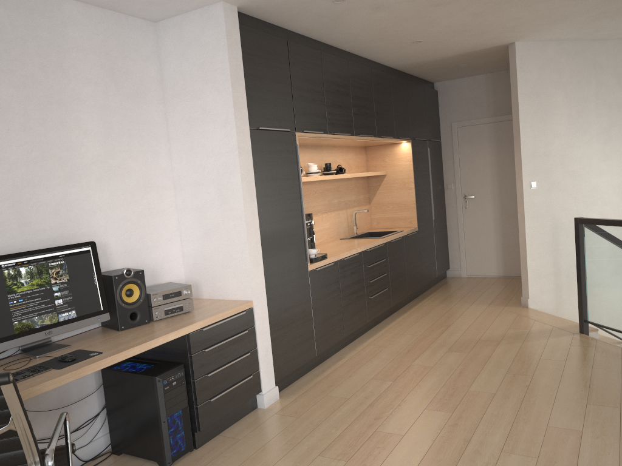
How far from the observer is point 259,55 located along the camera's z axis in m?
3.77

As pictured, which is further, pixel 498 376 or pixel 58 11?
pixel 498 376

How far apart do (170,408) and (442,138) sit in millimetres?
5616

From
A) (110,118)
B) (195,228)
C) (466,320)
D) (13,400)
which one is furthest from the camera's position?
(466,320)

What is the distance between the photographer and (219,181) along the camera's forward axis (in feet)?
11.9

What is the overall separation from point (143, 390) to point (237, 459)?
0.65 metres

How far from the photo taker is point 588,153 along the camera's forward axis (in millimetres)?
5652

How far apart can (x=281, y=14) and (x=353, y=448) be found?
2.90 metres

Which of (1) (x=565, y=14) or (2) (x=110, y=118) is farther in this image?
(1) (x=565, y=14)

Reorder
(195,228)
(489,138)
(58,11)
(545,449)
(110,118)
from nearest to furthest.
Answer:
(545,449), (58,11), (110,118), (195,228), (489,138)

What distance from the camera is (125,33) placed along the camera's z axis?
3509 mm

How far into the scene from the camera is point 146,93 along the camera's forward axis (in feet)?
12.0

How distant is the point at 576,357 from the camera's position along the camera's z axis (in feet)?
13.4

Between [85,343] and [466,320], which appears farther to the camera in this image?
[466,320]

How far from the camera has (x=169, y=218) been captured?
3.79 meters

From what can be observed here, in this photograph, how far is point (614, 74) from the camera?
5668 mm

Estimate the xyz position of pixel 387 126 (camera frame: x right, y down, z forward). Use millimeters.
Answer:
(814, -1139, 5754)

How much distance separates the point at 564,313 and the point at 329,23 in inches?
153

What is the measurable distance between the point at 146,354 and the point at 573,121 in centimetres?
477

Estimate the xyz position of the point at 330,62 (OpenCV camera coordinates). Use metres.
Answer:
(0.17, -1.48, 4.67)

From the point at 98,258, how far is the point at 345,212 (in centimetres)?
349

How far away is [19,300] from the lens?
106 inches

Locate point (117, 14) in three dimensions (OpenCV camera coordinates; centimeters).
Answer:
(-124, -140, 346)
